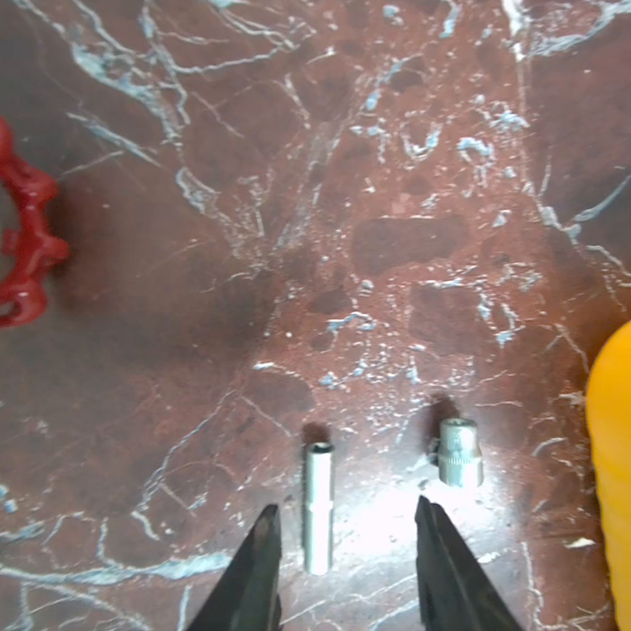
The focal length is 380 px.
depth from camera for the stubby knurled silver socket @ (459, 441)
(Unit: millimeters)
around 159 mm

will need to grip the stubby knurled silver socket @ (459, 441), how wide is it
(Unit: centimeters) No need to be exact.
around 2 cm

